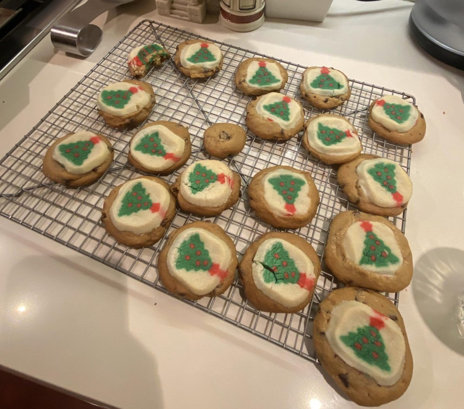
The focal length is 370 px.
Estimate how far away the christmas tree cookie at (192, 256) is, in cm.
33.3
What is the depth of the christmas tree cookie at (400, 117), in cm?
42.1
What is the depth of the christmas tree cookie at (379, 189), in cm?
37.7
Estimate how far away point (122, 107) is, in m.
0.423
